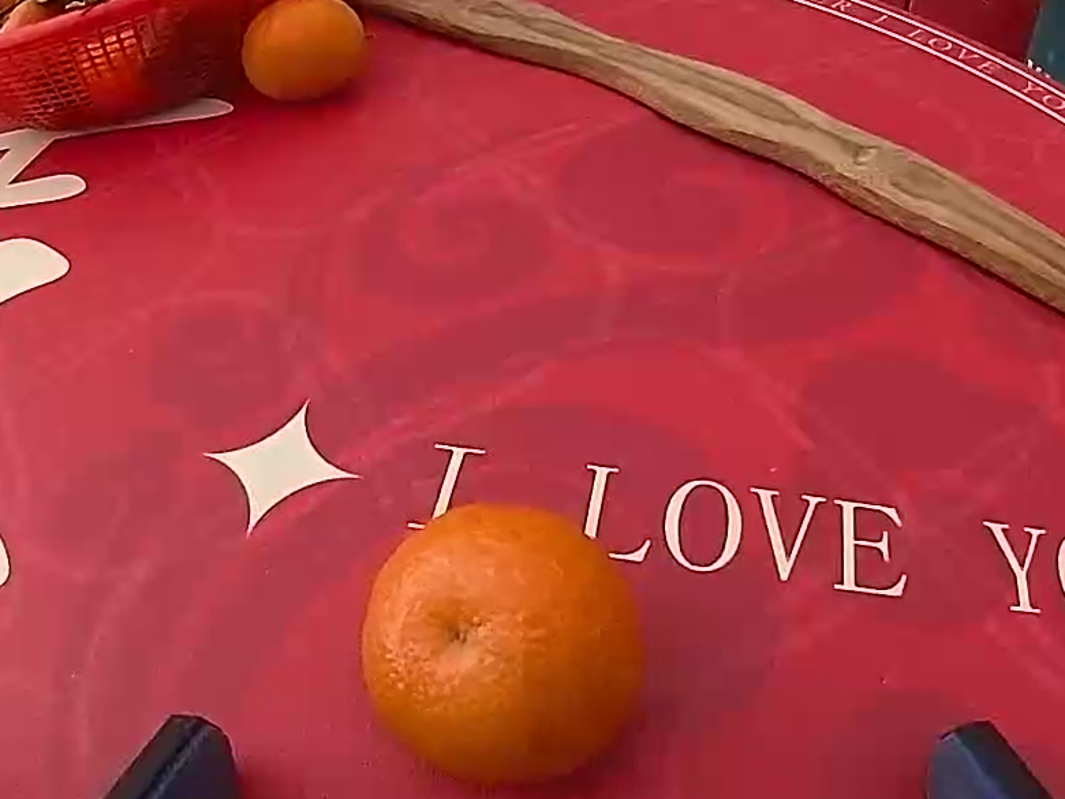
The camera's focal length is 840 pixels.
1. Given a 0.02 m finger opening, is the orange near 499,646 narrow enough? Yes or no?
no
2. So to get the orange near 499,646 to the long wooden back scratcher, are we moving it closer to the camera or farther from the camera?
farther
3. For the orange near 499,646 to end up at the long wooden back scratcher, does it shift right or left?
right
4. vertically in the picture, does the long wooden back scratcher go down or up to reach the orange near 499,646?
down
